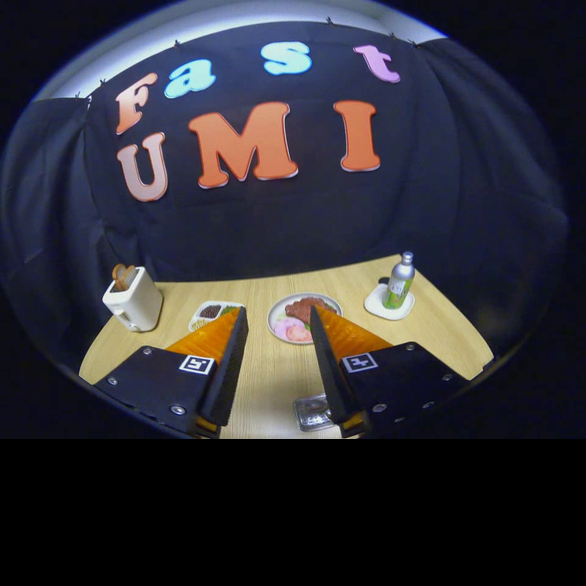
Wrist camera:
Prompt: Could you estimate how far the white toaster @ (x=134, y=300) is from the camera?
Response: ~37.0 centimetres.

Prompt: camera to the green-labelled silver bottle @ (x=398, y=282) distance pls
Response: ~40.0 centimetres.

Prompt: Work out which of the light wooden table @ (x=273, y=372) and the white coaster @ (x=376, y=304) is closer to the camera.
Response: The light wooden table.

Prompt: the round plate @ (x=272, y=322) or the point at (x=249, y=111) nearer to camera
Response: The round plate @ (x=272, y=322).

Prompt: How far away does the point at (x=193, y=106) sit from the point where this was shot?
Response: ~54.0 centimetres.

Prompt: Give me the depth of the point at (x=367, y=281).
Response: ~59.9 centimetres.

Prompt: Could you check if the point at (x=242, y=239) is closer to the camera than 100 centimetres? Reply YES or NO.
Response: YES.

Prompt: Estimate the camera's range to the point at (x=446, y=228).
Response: ~73.3 centimetres.

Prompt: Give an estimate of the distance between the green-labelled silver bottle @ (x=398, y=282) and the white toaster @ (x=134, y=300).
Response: ~68.3 centimetres.

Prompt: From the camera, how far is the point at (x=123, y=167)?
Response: ~61.0 centimetres.

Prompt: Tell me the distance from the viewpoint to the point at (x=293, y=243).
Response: ~76.5 centimetres.

